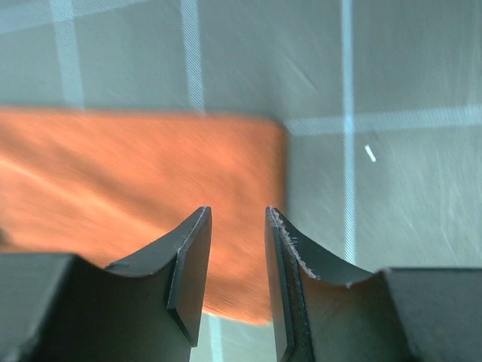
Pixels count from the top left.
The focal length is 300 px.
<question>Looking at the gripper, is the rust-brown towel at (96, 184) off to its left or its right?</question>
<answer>Left.</answer>
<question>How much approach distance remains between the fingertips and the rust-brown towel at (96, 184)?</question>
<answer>About 60 mm.</answer>
